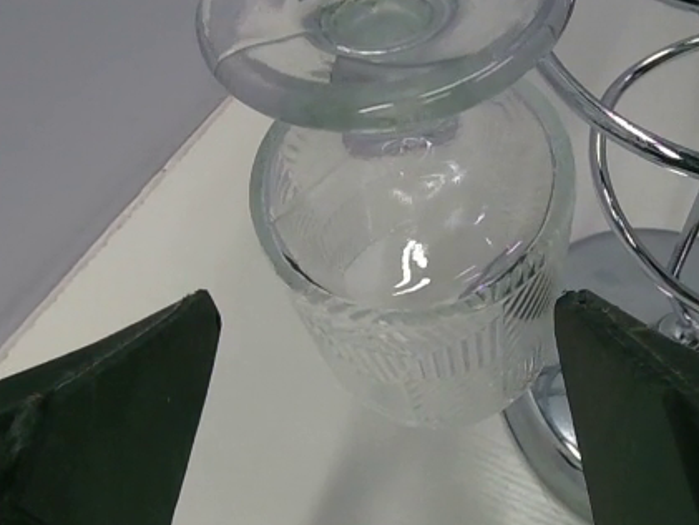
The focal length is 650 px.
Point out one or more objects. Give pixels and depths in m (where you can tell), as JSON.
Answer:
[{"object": "back wall", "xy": [37, 19], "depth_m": 0.314}, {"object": "glass", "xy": [400, 269]}]

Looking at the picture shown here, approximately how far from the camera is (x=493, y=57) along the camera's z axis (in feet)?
0.287

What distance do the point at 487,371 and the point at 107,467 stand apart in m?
0.086

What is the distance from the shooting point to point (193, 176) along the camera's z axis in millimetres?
405

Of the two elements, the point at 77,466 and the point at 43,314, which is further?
the point at 43,314

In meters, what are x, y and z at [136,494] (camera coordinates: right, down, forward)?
(-0.034, 0.037, 0.108)

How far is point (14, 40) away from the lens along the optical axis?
307mm

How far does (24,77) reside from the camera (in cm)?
31.8

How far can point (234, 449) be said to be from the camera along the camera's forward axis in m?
0.303

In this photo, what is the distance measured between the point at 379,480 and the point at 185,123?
0.259 metres

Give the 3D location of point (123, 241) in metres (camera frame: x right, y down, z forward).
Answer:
(-0.128, -0.012, 0.382)

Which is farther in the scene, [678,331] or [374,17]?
[678,331]

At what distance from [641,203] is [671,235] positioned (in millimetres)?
30

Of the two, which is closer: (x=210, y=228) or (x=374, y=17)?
(x=374, y=17)

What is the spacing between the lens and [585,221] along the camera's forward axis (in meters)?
0.345

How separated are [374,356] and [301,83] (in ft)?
0.217

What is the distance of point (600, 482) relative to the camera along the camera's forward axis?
115 mm

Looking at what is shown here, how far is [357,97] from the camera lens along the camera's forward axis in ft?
0.293
